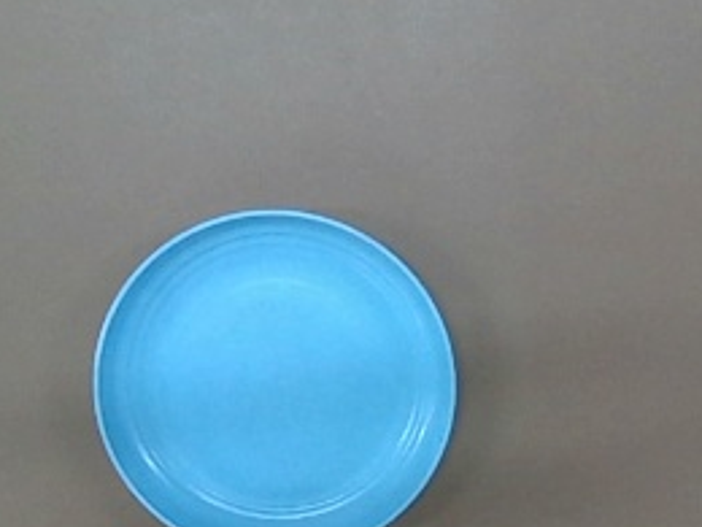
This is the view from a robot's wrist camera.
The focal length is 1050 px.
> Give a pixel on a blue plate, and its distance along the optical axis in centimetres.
x=276, y=385, 60 cm
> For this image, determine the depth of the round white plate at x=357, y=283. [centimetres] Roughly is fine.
I can't spot any round white plate.
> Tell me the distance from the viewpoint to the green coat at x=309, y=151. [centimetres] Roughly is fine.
There isn't a green coat in this view.
